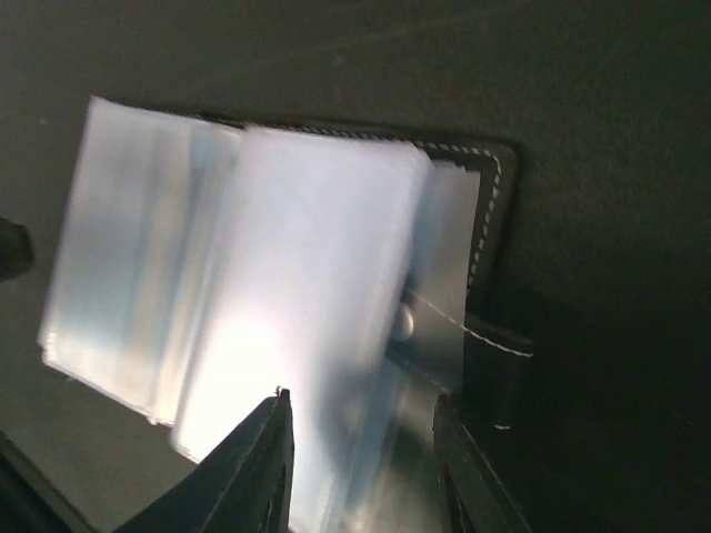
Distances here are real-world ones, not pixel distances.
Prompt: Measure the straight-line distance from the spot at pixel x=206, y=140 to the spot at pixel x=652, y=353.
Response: 5.0 inches

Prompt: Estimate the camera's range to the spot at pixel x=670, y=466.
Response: 3.3 inches

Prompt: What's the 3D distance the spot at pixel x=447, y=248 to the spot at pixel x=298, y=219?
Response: 1.4 inches

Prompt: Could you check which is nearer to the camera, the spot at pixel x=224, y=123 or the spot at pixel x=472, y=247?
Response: the spot at pixel x=472, y=247

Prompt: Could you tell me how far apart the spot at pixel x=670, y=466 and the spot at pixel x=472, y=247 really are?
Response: 2.3 inches

